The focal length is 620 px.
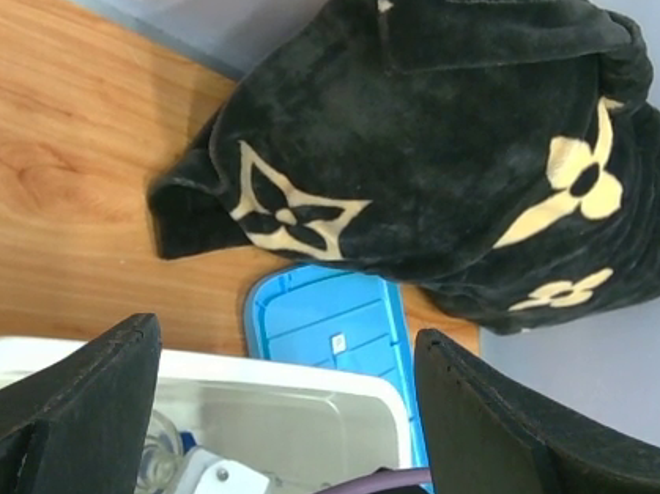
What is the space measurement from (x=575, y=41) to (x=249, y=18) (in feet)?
0.938

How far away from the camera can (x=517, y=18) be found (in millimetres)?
401

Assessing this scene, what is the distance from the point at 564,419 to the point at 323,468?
15.96 inches

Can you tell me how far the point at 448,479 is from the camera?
0.115m

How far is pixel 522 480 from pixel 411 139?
39.8 cm

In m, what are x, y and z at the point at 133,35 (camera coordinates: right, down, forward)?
(-0.172, -0.185, 0.526)

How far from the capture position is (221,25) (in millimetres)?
567

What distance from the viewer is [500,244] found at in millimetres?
558

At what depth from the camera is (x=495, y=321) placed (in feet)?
2.706

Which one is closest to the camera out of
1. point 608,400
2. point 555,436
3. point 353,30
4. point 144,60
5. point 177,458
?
point 555,436

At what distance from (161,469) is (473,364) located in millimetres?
336

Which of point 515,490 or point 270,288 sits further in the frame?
point 270,288

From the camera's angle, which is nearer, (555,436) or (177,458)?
(555,436)

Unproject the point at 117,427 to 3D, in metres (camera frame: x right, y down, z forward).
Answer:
(-0.040, 0.034, 0.113)

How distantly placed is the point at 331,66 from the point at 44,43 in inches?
8.74

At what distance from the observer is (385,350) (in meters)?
0.721

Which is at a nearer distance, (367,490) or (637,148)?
(367,490)

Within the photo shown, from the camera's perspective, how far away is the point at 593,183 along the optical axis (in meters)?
0.539

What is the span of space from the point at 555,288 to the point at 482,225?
187mm

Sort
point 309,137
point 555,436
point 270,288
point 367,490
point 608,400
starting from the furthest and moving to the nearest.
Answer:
point 608,400 > point 270,288 > point 309,137 > point 367,490 > point 555,436

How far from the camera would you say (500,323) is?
32.69 inches

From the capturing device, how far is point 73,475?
0.090 meters

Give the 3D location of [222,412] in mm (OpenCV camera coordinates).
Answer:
(-95, 148, 539)
